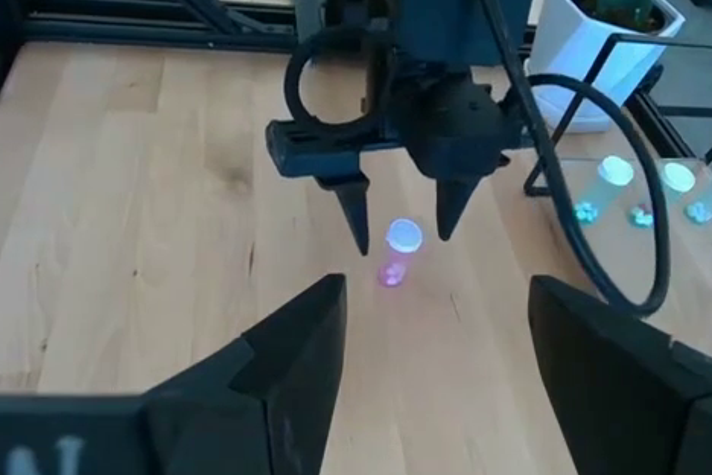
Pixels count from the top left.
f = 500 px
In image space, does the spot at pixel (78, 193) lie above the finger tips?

yes

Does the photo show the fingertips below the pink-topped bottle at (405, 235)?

yes

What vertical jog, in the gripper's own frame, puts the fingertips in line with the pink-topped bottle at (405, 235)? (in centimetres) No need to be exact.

9cm down

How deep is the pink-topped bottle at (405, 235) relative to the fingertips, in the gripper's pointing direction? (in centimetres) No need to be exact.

25cm

